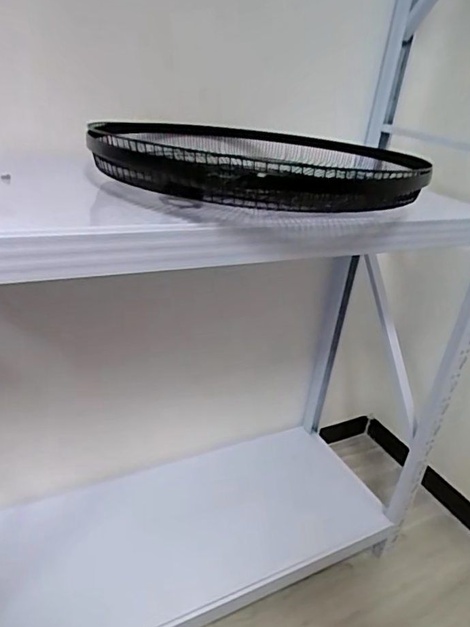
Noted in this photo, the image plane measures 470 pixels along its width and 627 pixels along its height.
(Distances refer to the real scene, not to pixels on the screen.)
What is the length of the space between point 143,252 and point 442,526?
4.091 feet

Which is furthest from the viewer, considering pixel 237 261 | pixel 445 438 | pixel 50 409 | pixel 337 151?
pixel 445 438

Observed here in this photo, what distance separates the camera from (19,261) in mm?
483

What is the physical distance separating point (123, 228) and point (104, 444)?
785mm

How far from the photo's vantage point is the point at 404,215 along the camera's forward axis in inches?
28.64

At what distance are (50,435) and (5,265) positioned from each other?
716 millimetres

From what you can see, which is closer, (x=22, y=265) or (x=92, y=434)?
(x=22, y=265)

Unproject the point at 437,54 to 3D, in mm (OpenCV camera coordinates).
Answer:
(475, -608, 1124)

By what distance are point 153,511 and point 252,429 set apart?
0.390 meters

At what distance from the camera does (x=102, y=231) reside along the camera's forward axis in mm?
515

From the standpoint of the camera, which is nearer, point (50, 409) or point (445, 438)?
point (50, 409)

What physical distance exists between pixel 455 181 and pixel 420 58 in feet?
0.976

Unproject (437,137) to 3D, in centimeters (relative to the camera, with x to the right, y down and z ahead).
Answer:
(47.8, -41.4, 112.7)

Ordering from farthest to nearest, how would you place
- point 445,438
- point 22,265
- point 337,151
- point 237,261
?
1. point 445,438
2. point 337,151
3. point 237,261
4. point 22,265

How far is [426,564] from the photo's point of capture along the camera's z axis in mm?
1250

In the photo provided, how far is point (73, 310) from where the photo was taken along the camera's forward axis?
37.65 inches

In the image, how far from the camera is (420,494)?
4.606 feet

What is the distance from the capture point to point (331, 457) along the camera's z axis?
135.3 centimetres

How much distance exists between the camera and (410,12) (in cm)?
105.1

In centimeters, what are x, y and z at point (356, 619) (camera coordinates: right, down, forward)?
(27.7, 69.7, 108.0)

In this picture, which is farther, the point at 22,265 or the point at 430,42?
the point at 430,42

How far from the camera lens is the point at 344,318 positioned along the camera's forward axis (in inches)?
52.98

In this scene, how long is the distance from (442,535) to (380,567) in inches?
9.32
